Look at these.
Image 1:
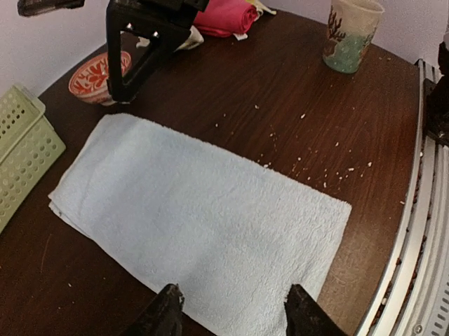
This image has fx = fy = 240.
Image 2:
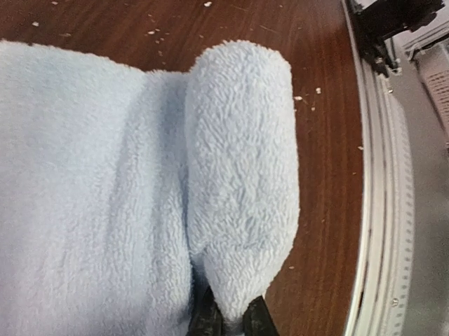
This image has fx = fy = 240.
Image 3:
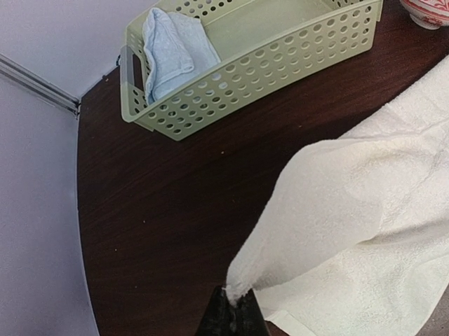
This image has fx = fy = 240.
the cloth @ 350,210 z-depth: 180 millimetres
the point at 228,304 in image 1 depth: 198 millimetres
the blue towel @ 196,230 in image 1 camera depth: 233 millimetres
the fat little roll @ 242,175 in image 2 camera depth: 78 millimetres
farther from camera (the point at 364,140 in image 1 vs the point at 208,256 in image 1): the point at 364,140 in image 1
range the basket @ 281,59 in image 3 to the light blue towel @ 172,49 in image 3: 131 millimetres
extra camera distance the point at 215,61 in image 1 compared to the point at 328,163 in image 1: 115 millimetres
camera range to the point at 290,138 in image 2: 81 millimetres
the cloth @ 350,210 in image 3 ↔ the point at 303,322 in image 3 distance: 107 millimetres
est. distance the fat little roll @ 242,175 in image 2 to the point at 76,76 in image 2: 83 millimetres
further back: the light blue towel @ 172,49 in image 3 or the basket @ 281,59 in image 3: the light blue towel
